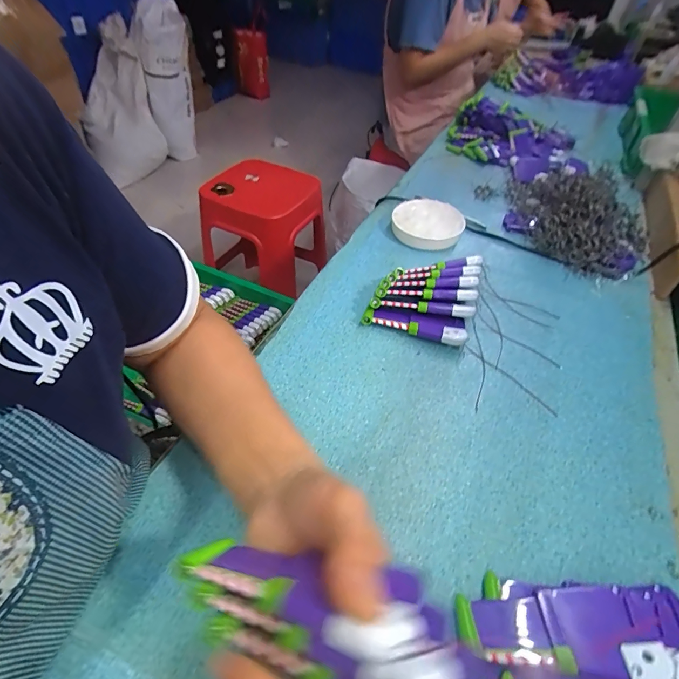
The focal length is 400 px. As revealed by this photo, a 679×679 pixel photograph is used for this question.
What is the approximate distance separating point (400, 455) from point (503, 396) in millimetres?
136

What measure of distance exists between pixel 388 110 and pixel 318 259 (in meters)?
0.618

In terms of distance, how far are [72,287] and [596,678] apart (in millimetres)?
368

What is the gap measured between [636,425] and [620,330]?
151 millimetres

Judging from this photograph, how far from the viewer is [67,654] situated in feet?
0.840

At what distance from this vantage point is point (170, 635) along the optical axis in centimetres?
26.8

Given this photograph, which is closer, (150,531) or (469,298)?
(150,531)

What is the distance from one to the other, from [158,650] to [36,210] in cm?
27.6

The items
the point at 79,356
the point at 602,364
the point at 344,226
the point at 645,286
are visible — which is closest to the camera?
the point at 79,356

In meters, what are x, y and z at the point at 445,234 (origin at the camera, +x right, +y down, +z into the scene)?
(0.155, -0.155, 0.586)

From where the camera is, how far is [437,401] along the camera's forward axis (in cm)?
40.9

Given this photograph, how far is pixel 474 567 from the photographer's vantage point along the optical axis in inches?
12.06

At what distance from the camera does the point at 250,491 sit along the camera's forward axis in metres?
0.254

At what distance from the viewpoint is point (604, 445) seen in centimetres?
38.5

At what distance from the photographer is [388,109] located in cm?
152.3

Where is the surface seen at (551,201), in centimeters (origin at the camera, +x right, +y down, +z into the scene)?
(34.4, -22.5, 64.6)

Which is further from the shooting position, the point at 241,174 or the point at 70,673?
the point at 241,174

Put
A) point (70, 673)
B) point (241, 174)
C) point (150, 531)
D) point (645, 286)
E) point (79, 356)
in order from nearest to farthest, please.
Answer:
point (79, 356)
point (70, 673)
point (150, 531)
point (645, 286)
point (241, 174)

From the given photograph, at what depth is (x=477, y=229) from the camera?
65.2cm

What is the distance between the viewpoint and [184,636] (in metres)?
0.267

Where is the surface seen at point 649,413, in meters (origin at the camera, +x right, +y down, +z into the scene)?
(0.325, 0.077, 0.418)

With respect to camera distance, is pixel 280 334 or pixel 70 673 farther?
pixel 280 334

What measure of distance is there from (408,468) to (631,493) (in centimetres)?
19.9
